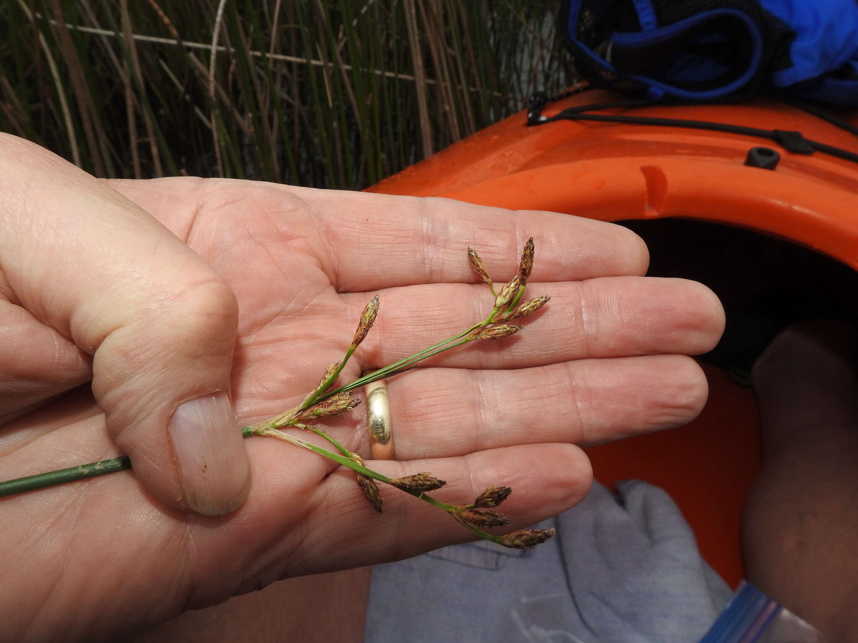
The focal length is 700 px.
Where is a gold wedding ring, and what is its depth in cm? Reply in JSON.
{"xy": [379, 421], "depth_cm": 18.0}
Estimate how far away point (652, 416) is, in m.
0.19
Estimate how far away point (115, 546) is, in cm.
14.9
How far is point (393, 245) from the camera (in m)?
0.21
